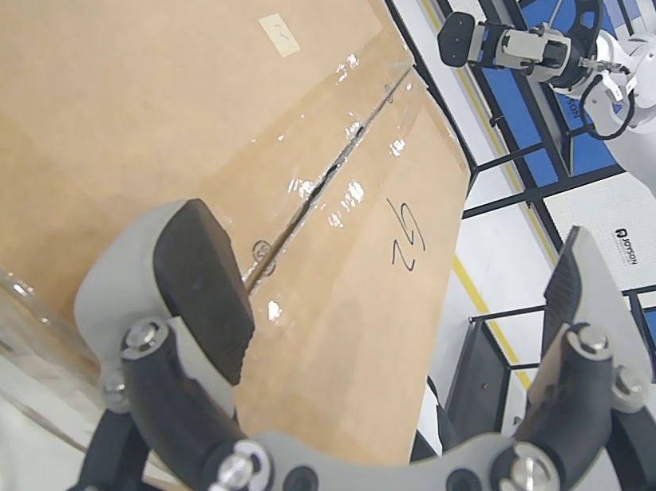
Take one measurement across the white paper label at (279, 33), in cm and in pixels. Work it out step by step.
Physical size ≈ 2.1 cm
Opposite edges: (267, 16), (292, 53)
Size in the image = √((292 − 267)² + (53 − 16)²) = 45 px
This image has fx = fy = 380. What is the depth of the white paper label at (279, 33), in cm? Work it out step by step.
Depth = focal length × physical size / size in the image = 380 × 2.1 / 45 = 17.7 cm
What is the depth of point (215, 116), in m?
0.145
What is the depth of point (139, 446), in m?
0.075
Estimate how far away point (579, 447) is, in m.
0.062
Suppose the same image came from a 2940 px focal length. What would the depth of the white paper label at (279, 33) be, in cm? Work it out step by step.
Depth = focal length × physical size / size in the image = 2940 × 2.1 / 45 = 137.2 cm
